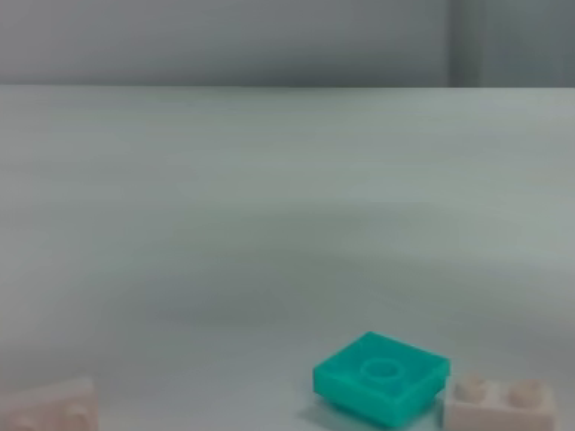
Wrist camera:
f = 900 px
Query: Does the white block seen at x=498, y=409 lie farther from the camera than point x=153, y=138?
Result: nope
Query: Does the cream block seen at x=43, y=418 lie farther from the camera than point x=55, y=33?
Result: nope
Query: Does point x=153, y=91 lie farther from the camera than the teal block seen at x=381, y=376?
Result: yep
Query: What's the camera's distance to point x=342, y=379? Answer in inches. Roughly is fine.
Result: 11 in
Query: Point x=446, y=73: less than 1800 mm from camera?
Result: yep
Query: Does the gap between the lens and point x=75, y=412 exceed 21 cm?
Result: yep
